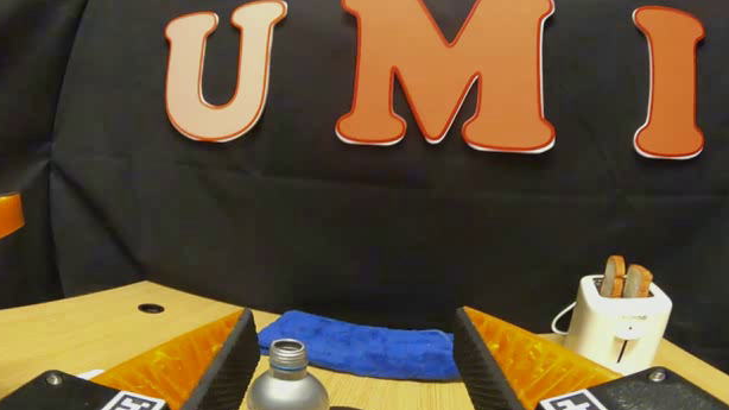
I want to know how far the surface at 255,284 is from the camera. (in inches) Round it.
26 inches
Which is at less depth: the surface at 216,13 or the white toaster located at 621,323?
the white toaster located at 621,323
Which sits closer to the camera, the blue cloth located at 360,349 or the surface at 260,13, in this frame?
the blue cloth located at 360,349
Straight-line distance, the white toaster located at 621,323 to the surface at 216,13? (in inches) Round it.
35 inches
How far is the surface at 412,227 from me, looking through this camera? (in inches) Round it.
23 inches
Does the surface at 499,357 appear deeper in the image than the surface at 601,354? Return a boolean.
false
